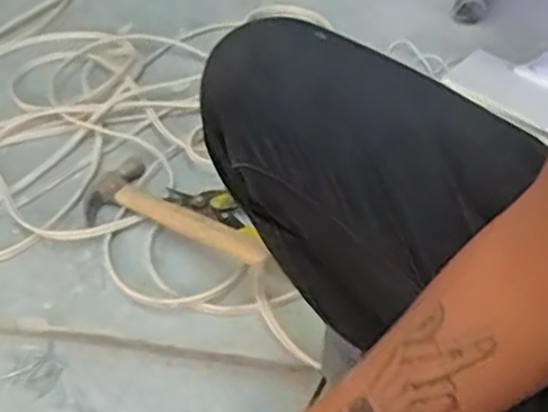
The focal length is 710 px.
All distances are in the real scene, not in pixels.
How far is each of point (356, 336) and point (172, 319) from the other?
389 mm

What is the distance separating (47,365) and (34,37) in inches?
26.58

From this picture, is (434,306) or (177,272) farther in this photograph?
(177,272)

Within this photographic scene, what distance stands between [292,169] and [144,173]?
57.9 cm

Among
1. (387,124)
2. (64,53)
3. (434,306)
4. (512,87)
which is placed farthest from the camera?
(64,53)

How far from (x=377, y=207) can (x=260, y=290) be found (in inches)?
16.22

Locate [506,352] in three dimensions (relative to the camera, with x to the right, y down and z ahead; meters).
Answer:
(0.122, 0.078, 0.379)

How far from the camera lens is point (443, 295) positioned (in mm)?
399

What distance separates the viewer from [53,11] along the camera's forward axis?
1.314 metres

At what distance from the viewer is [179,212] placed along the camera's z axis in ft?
2.983

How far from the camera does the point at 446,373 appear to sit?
1.317 ft

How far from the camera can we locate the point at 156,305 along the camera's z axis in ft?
2.792

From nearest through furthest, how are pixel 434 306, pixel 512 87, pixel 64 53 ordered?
pixel 434 306 → pixel 512 87 → pixel 64 53

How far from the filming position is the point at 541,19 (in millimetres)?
1225

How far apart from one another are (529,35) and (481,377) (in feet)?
3.182

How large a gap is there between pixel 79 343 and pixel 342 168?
0.509 metres

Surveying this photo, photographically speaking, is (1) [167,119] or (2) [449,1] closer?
(1) [167,119]

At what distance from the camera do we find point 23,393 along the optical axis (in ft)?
2.615

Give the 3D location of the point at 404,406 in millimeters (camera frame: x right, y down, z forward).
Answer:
(78, 121, 425)

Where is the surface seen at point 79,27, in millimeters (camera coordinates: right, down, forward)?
(-356, -323, 1295)

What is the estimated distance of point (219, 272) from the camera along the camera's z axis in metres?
0.884

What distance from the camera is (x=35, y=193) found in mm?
997

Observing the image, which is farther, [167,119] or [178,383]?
[167,119]
